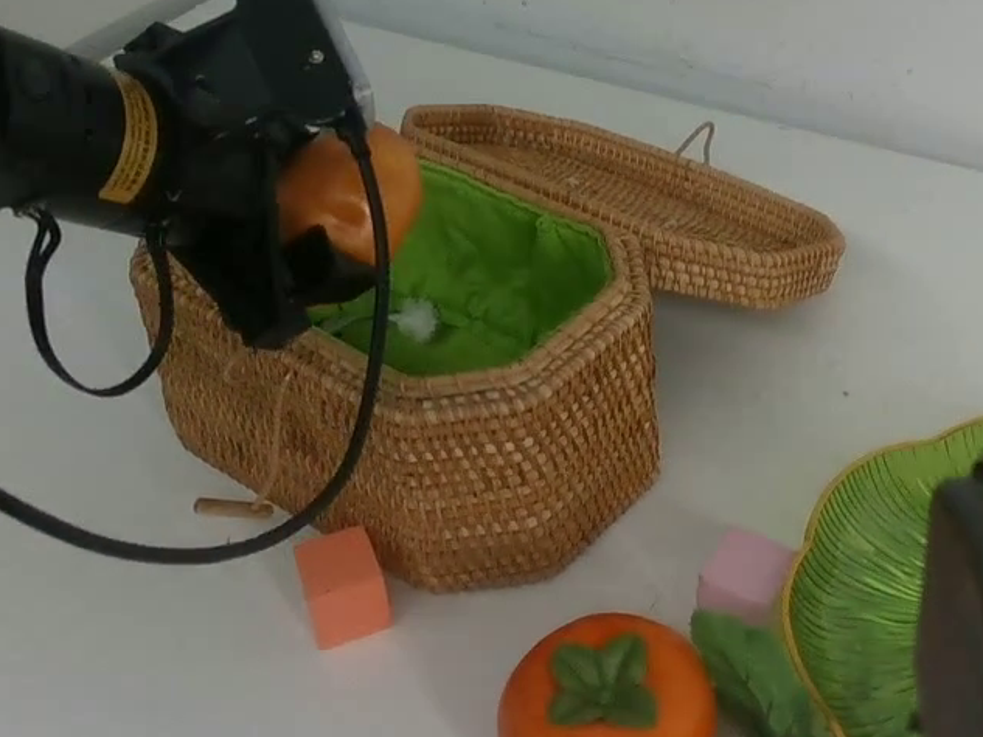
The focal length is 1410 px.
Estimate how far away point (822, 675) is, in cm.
58.6
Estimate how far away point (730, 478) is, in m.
0.713
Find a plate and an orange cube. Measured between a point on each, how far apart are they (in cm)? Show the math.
Plate: pixel (859, 570), depth ~ 63.4 cm
Orange cube: pixel (340, 574), depth ~ 63.8 cm
Offset in the image plane ~ 23.3 cm
Depth offset = 63.8 - 63.4 = 0.4 cm
Total distance = sqrt(offset in the image plane**2 + depth offset**2) = sqrt(23.3**2 + 0.4**2) = 23.3 cm
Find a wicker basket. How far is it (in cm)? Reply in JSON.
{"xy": [513, 450], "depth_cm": 60.6}
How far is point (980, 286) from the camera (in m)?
0.816
